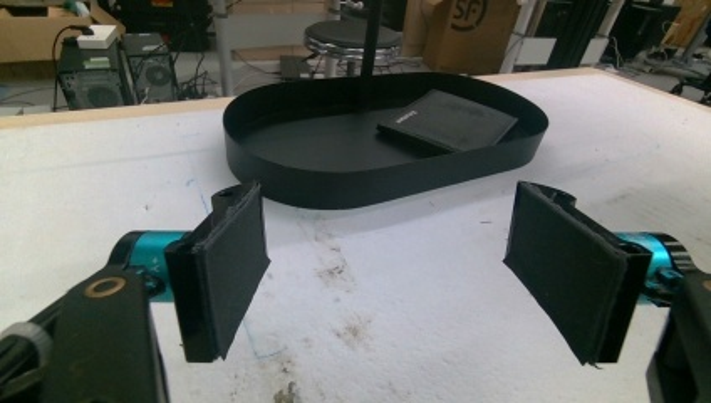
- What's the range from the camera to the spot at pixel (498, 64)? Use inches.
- about 99.1 inches
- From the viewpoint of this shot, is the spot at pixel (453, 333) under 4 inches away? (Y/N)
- N
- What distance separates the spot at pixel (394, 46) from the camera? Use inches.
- about 45.9 inches
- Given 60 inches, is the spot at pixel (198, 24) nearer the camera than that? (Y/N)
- N
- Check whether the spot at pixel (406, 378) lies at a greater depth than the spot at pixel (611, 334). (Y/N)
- Y
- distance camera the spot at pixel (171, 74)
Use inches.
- about 57.0 inches
